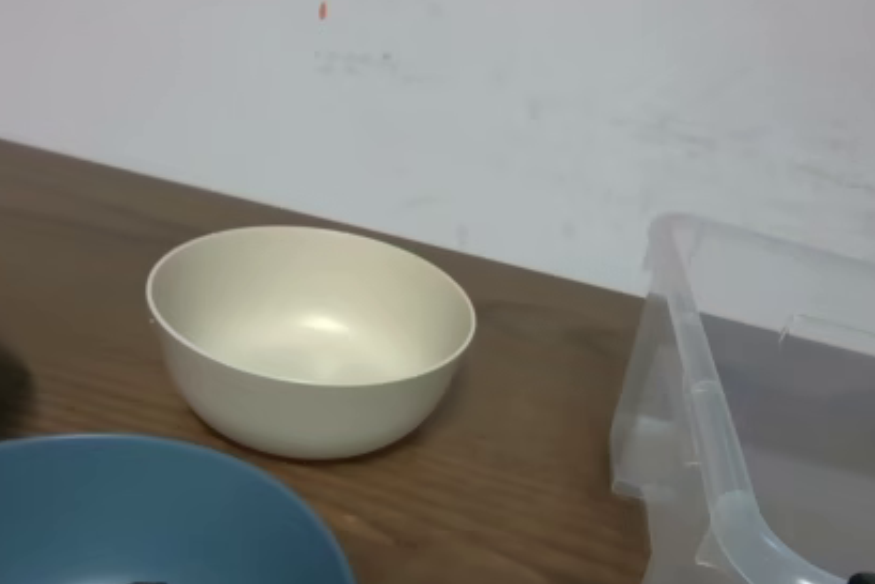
The true width of the cream bowl at x=317, y=326 is 15.1 cm.
